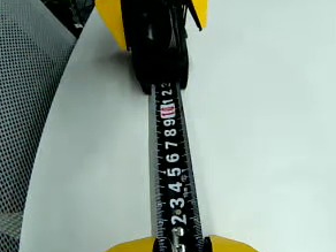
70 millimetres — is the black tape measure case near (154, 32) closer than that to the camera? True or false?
false
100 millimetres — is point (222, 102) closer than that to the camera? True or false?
false
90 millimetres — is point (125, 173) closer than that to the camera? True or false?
false
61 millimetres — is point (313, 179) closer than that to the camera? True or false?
false
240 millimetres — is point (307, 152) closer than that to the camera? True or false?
true
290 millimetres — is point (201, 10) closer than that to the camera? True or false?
true
